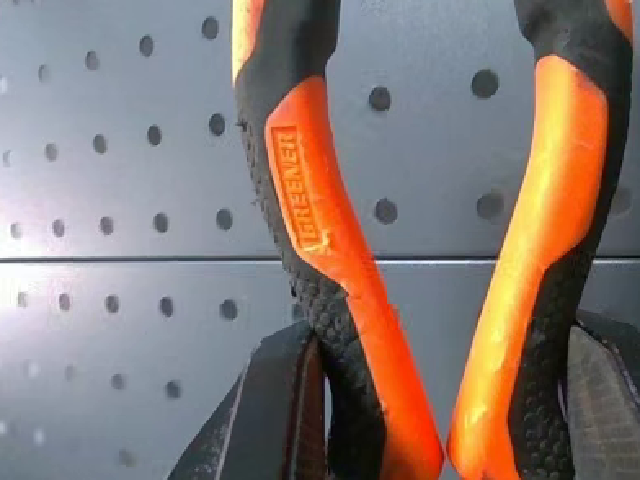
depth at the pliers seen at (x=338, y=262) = 84 millimeters.
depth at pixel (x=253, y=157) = 88 millimeters.
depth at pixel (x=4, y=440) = 254 millimeters.
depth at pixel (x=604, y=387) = 73 millimeters.
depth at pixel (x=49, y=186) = 228 millimeters.
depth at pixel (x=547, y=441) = 82 millimeters.
